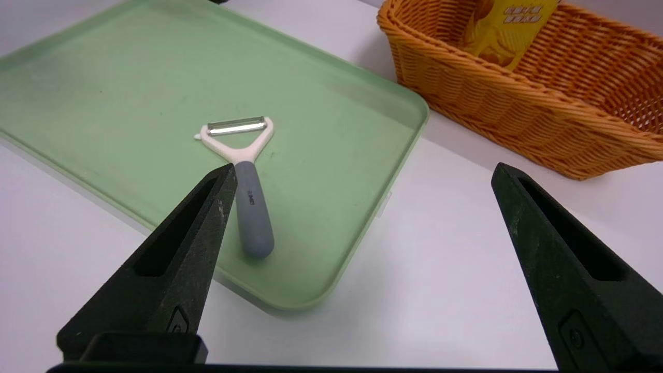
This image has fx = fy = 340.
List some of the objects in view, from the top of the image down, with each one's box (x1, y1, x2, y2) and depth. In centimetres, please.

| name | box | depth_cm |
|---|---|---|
| orange wicker basket | [378, 0, 663, 180] | 39.7 |
| green tray | [0, 0, 428, 309] | 31.9 |
| yellow snack bag | [459, 0, 558, 70] | 31.7 |

